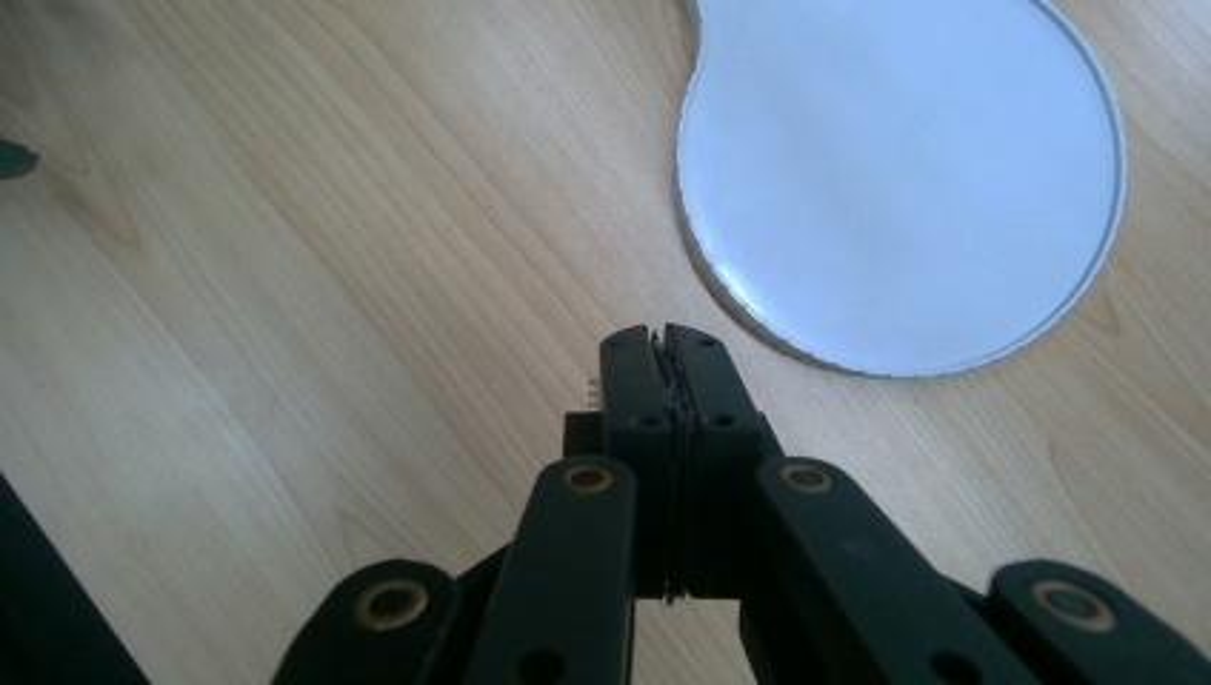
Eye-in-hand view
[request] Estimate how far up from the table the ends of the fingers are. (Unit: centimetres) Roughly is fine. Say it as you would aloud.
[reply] Thirteen centimetres
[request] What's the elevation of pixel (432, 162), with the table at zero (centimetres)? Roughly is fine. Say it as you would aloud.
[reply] Zero centimetres
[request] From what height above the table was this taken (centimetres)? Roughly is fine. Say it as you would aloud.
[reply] Twenty-five centimetres
